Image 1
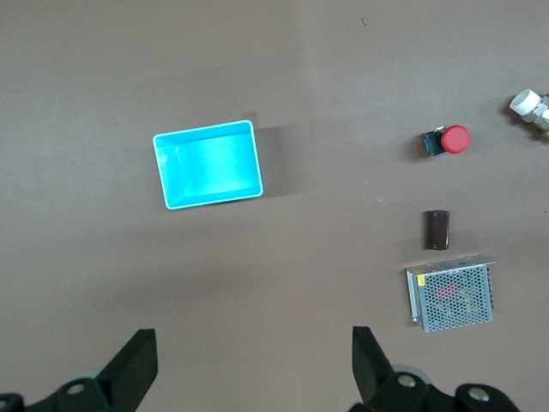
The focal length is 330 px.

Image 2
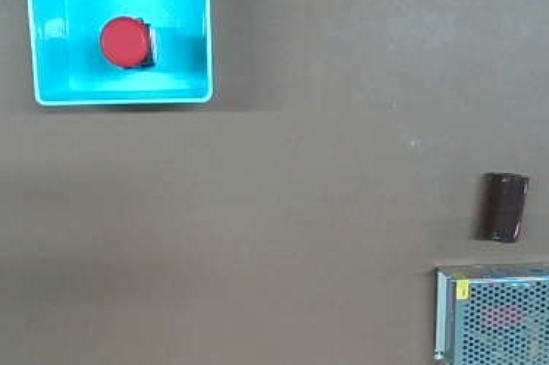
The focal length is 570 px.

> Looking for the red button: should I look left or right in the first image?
right
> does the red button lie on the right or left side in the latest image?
left
